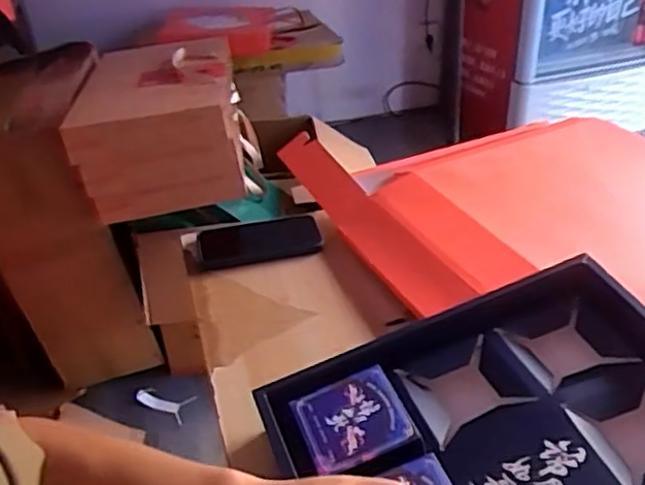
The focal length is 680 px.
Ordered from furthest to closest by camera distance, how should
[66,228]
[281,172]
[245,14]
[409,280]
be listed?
[245,14] → [281,172] → [66,228] → [409,280]

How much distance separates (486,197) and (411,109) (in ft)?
6.727

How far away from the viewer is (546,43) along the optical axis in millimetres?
2236

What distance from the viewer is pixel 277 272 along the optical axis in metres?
0.826

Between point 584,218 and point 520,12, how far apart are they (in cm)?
154.9

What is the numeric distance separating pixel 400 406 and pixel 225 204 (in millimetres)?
974

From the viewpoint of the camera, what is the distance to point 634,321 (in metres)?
0.594

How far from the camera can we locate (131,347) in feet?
5.332

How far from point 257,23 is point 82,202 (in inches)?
39.25

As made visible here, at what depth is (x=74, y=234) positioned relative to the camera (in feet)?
4.646

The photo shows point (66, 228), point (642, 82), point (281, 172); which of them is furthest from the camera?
point (642, 82)

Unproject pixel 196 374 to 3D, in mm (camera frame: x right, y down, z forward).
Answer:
(-304, 316, 1643)

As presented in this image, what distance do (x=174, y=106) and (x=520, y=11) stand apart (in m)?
1.376

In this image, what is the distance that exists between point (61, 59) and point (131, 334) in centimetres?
64.9

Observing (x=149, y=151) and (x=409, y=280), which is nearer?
(x=409, y=280)

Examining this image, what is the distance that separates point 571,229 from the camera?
2.701ft

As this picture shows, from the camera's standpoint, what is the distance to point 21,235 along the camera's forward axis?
4.651 feet

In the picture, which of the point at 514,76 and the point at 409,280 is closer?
the point at 409,280

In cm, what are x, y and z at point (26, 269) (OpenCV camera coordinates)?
(-63.9, 5.9, 147.4)

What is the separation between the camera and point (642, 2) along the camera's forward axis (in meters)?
2.274

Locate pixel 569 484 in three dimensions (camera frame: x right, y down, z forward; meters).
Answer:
(0.179, 0.175, 0.495)

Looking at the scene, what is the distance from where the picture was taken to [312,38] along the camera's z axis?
2.229 metres
